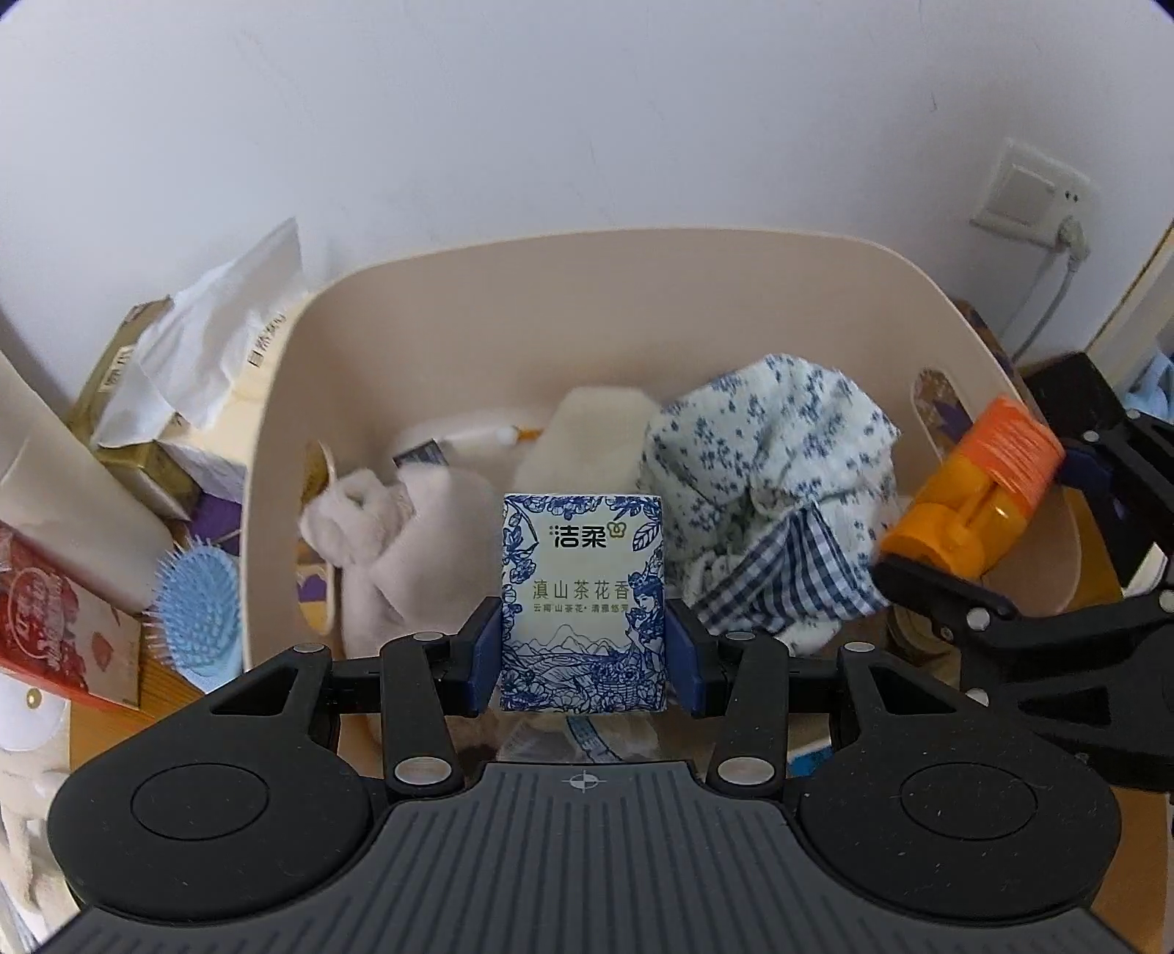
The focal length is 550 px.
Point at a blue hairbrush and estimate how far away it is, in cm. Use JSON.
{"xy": [197, 581], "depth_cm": 22.5}
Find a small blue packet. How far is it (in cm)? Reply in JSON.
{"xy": [580, 558], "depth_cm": 14.2}
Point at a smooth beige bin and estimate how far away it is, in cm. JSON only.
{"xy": [405, 349], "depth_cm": 24.3}
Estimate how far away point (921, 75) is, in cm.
22.7
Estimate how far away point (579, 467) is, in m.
0.252
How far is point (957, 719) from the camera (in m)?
0.062
